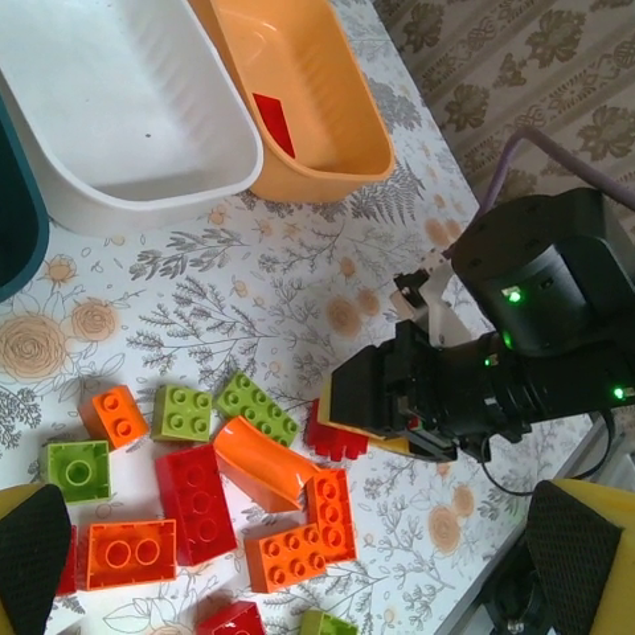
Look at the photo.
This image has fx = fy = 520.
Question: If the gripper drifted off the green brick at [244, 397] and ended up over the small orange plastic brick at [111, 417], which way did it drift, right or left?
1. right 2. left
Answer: 2.

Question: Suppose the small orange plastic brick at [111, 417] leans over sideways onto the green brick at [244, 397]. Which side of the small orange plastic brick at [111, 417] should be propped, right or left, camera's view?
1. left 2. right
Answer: 2.

